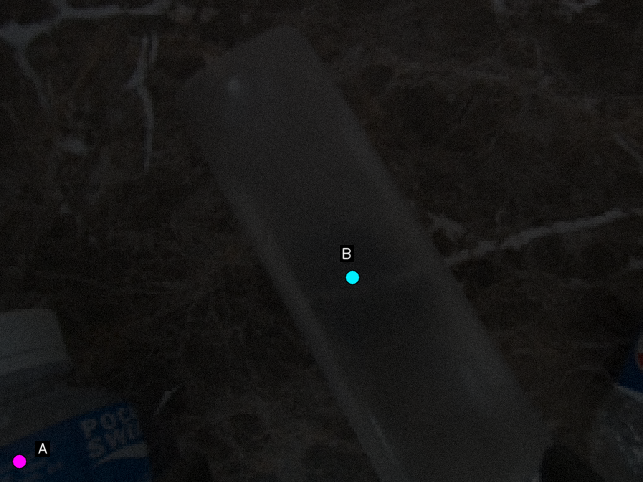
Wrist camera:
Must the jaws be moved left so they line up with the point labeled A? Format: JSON {"estimate": true}
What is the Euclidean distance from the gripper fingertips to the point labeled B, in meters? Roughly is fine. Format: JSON {"estimate_m": 0.06}
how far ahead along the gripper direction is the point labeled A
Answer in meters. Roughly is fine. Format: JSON {"estimate_m": 0.01}
